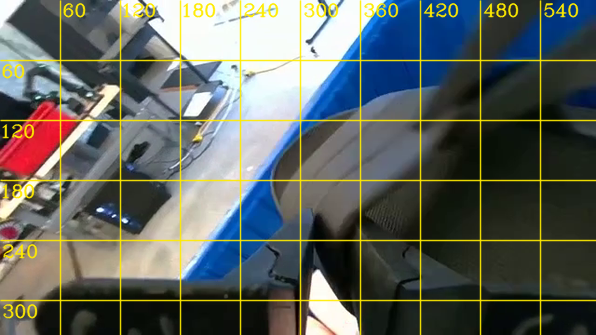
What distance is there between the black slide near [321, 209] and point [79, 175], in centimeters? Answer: 294
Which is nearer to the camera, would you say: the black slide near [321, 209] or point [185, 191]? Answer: black slide near [321, 209]
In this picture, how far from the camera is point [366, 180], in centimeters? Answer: 10
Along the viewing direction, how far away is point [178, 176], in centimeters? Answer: 270
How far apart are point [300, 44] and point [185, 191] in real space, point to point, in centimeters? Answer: 168
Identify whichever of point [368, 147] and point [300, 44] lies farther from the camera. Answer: point [300, 44]
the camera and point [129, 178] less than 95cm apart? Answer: No.
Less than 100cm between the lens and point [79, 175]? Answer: No.
